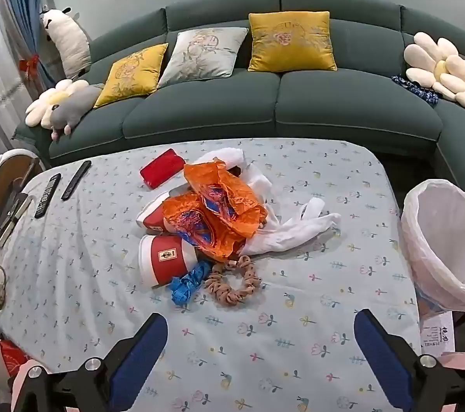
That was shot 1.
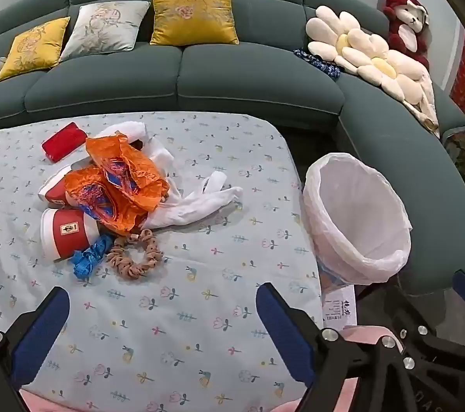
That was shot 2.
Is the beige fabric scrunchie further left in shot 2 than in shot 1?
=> yes
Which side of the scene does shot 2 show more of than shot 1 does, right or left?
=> right
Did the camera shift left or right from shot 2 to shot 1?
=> left
